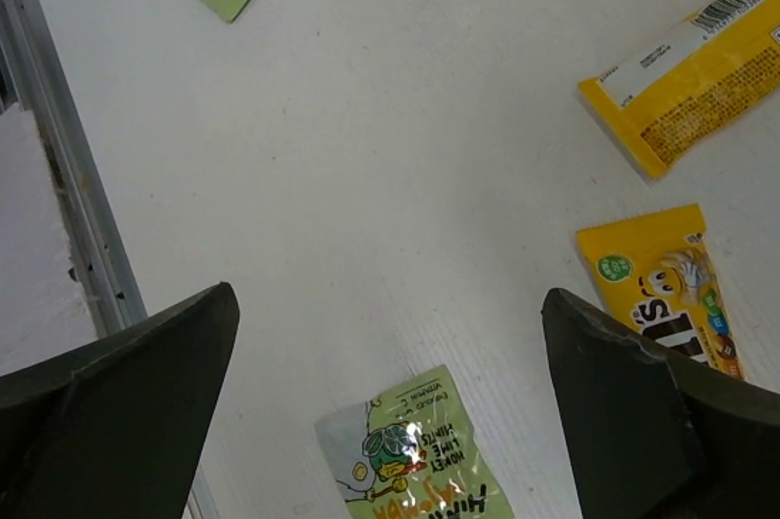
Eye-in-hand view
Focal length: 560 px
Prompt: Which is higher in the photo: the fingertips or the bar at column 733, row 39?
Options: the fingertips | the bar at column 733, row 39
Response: the bar at column 733, row 39

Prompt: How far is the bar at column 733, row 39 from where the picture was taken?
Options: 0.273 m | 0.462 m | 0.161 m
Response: 0.273 m

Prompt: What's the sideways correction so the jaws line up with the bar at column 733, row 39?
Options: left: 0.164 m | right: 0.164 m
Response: right: 0.164 m

